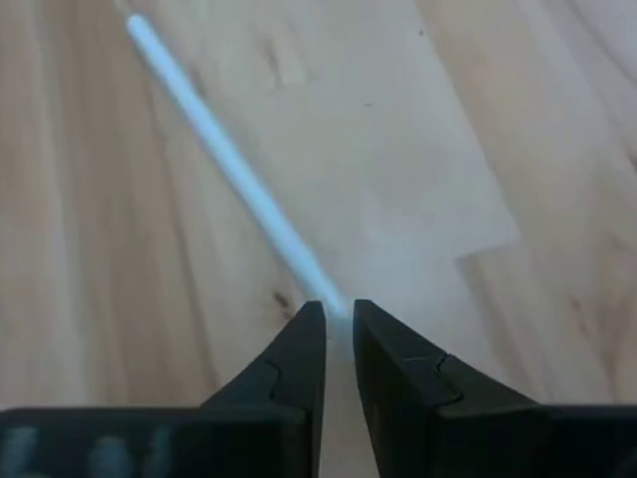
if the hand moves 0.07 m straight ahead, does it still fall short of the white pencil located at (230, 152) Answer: No
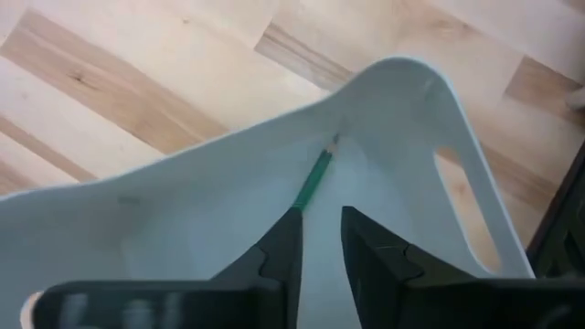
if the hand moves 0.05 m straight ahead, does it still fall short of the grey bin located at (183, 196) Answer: Yes
